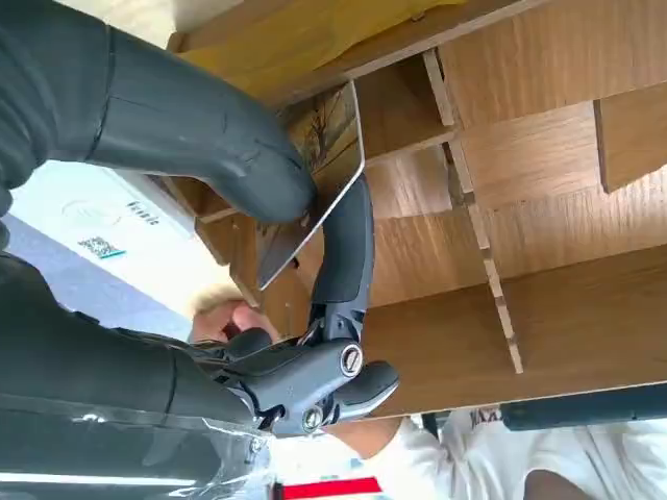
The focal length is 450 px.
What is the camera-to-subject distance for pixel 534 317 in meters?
0.218

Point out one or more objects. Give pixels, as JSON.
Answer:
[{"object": "card", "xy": [315, 198]}]

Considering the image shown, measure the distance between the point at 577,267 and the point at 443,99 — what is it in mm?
133

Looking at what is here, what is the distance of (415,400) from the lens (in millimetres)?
221

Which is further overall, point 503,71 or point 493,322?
point 493,322

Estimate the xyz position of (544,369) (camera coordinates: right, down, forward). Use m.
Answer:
(0.096, 0.054, 0.206)

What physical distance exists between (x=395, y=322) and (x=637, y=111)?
0.142m

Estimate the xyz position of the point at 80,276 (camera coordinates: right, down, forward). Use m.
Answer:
(-1.191, 0.125, 2.075)

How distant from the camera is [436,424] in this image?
843 millimetres

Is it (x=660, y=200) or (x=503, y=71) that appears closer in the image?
(x=503, y=71)

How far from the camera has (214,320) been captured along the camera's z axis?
0.419 m

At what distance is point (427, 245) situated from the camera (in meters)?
0.224

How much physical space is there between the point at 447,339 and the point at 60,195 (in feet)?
0.706

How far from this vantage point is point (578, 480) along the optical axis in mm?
673

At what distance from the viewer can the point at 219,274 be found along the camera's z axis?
389mm

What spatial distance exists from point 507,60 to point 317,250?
0.406 feet

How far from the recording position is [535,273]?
0.228 metres

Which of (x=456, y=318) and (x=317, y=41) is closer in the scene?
(x=317, y=41)
